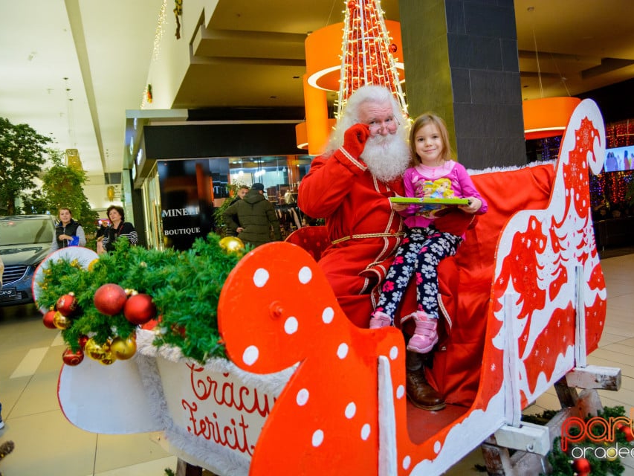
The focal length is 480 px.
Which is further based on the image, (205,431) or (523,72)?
(523,72)

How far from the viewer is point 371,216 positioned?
5.96 ft

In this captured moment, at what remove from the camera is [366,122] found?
1852 mm

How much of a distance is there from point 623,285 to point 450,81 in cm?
362

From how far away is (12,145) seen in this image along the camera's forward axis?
9.52m

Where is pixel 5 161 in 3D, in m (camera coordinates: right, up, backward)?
(-6.08, 1.49, -9.52)

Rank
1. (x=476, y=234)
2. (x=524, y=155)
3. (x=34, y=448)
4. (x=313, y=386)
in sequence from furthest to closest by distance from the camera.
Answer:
(x=524, y=155)
(x=34, y=448)
(x=476, y=234)
(x=313, y=386)

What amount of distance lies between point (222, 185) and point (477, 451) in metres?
9.13

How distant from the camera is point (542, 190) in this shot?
2.13 metres

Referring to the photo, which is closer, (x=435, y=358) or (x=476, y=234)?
(x=435, y=358)

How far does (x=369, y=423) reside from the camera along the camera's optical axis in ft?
3.43

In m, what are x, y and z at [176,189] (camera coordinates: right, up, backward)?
(-2.98, 1.03, -10.27)

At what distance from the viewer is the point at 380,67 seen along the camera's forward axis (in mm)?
2826

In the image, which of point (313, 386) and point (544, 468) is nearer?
point (313, 386)

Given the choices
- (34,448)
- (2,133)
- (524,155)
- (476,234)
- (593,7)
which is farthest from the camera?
(2,133)

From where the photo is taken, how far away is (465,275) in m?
1.90

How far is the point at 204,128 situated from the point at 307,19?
434cm

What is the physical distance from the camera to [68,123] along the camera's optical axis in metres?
15.5

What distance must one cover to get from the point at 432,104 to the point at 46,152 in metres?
9.69

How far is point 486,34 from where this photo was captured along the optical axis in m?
3.49

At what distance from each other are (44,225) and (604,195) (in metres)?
12.8

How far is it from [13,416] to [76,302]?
258 centimetres

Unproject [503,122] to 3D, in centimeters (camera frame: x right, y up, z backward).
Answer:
(140, 87, -356)
